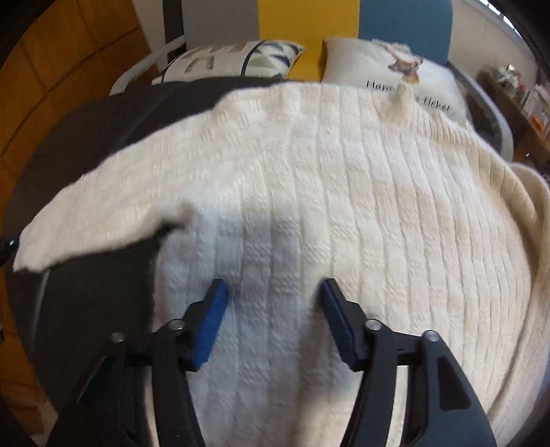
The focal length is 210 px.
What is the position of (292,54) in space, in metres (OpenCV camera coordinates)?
(0.086, -0.652, 0.578)

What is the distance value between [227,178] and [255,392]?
0.482 ft

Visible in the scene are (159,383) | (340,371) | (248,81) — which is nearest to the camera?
(159,383)

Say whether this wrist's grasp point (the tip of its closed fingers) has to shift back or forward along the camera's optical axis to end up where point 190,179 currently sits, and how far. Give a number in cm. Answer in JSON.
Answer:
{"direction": "forward", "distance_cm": 2.8}

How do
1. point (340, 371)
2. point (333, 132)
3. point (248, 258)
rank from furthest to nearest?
point (333, 132)
point (248, 258)
point (340, 371)

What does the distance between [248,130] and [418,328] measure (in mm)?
202

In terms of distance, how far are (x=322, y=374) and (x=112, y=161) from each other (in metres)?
0.273

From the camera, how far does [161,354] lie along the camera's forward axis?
65 millimetres

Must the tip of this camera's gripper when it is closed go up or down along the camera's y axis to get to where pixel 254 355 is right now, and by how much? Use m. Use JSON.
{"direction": "down", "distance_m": 0.034}

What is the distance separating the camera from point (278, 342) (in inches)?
4.32

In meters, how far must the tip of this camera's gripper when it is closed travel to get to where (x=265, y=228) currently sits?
0.040

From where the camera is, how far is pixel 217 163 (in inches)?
6.36

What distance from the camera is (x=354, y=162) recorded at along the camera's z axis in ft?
0.502

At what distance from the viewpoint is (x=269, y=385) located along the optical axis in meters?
0.101

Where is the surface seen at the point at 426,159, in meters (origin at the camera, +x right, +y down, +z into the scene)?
(0.147, -0.068, 0.150)

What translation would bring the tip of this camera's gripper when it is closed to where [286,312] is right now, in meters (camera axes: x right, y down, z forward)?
(0.009, 0.010, -0.013)

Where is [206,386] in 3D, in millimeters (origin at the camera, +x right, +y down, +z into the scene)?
(-38, 94, 100)

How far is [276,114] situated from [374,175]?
0.105m

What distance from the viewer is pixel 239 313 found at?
0.389 ft

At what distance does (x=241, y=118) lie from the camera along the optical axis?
0.176m

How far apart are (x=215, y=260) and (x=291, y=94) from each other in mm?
173

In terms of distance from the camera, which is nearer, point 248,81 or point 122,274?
point 122,274

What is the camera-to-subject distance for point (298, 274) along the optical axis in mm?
124

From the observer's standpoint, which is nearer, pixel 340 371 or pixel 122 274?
pixel 340 371

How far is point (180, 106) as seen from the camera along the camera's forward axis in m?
0.262

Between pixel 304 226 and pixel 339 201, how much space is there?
1.26 inches
